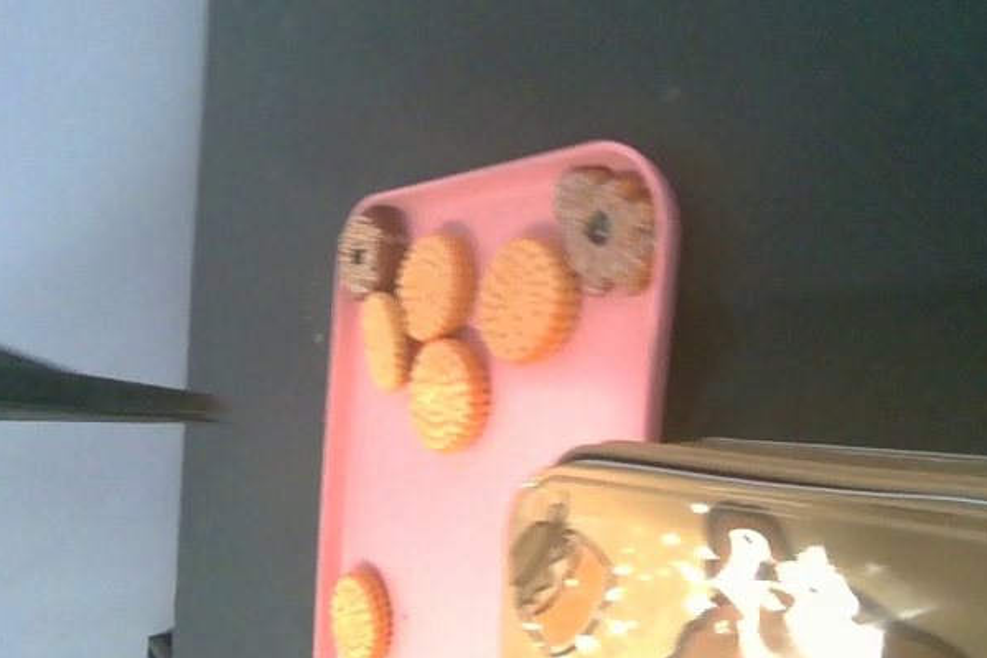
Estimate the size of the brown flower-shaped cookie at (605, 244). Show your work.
Real span ≈ 4.0 cm
Opposite edges: (602, 169), (608, 291)
Apparent span = √((608 - 602)² + (291 - 169)²) = 122 px
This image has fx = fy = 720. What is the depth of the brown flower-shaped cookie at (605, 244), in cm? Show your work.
Depth = focal length × real span / apparent span = 720 × 4.0 / 122 = 23.6 cm
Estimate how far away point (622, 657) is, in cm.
15.1
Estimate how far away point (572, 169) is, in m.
0.246
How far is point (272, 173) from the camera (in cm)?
48.3
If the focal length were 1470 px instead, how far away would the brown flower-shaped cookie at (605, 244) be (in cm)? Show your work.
Depth = focal length × real span / apparent span = 1470 × 4.0 / 122 = 48.2 cm
